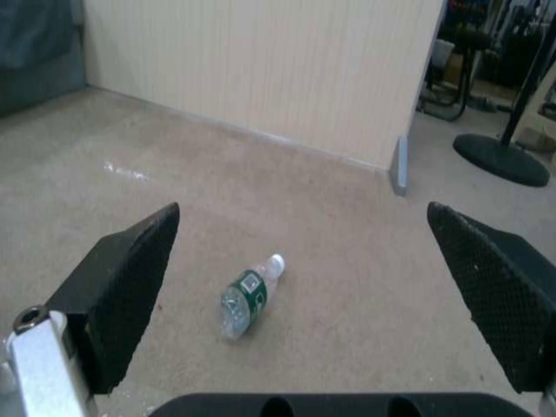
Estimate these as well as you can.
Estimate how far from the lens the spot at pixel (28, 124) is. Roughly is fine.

85cm

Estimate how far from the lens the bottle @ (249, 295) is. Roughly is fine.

44cm

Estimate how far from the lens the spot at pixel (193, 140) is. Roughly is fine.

95cm

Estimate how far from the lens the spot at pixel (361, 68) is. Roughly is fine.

94cm

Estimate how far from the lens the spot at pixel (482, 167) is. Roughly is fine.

125cm

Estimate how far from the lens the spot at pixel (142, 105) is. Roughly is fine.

109cm

